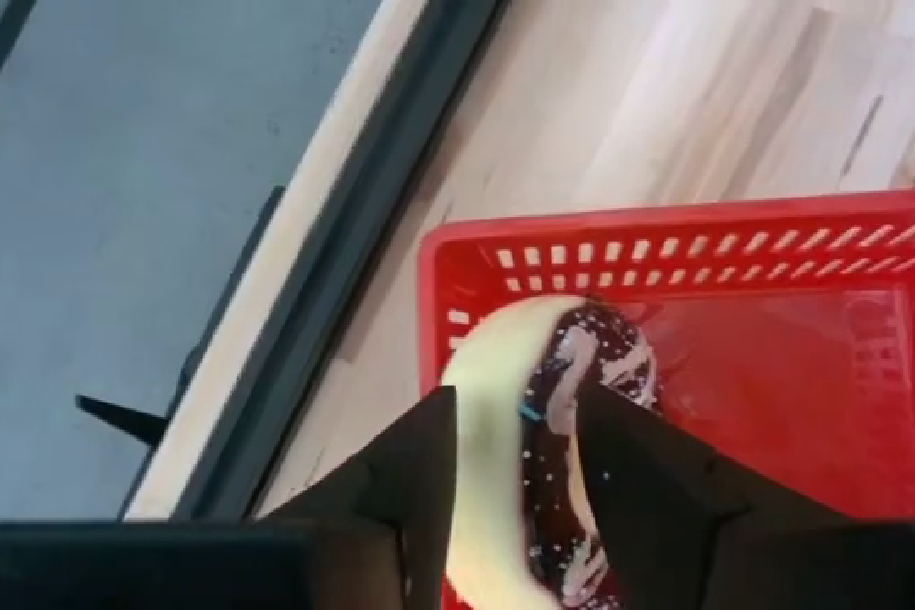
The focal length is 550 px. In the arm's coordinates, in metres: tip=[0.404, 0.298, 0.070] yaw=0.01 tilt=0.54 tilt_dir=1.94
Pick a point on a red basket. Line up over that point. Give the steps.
Red basket: at (820, 304)
Going straight down, the gripper lands at: (523, 405)
Offset right in the image ≈ 0.084 m
Offset up in the image ≈ 0.029 m
Image right, in the arm's axes = (cos(yaw), sin(yaw)) = (cos(0.01), sin(0.01)) = (1.000, 0.010)
Image up, in the arm's axes = (-sin(yaw), cos(yaw)) = (-0.010, 1.000)
Move = offset right · image right + offset up · image up = 0.084 · (1.000, 0.010) + 0.029 · (-0.010, 1.000) = (0.084, 0.030) m
Target = tip + move = (0.404, 0.298) + (0.084, 0.030) = (0.488, 0.328) m
Length of the move = √(0.084² + 0.030²) = 0.089 m
Lined up already (within 0.02 m)? 0.089 ≥ 0.02, so no
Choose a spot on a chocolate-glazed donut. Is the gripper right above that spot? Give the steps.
Chocolate-glazed donut: at (595, 349)
Going straight down, the gripper lands at: (523, 405)
Offset right in the image ≈ 0.014 m
Offset up in the image ≈ 0.012 m
Image right, in the arm's axes = (cos(yaw), sin(yaw)) = (cos(0.01), sin(0.01)) = (1.000, 0.010)
Image up, in the arm's axes = (-sin(yaw), cos(yaw)) = (-0.010, 1.000)
Move = offset right · image right + offset up · image up = 0.014 · (1.000, 0.010) + 0.012 · (-0.010, 1.000) = (0.014, 0.012) m
Target = tip + move = (0.404, 0.298) + (0.014, 0.012) = (0.418, 0.310) m
Length of the move = √(0.014² + 0.012²) = 0.018 m
Lined up (within 0.02 m)? 0.018 < 0.02, so yes
